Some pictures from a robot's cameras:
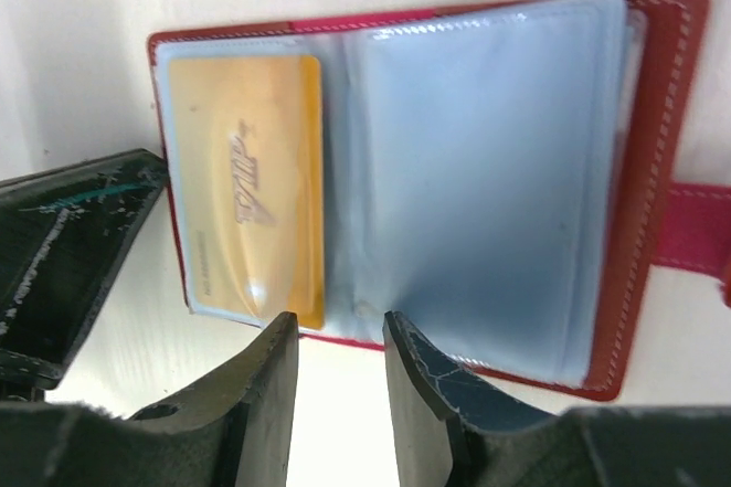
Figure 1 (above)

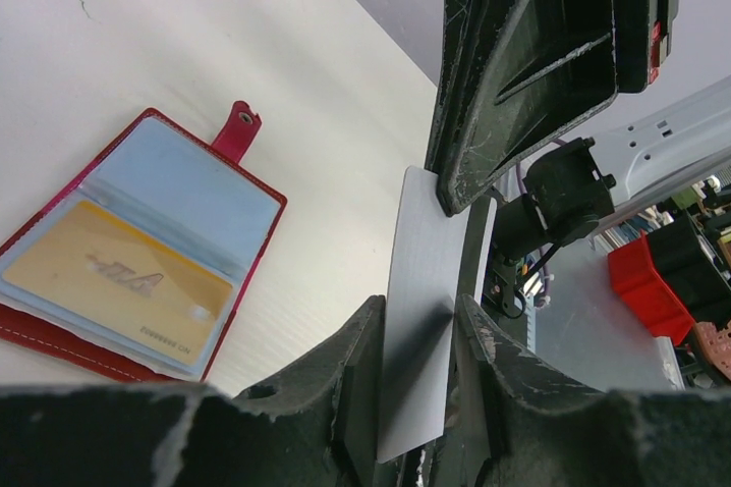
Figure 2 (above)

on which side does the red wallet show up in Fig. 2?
left

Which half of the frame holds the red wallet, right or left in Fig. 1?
right

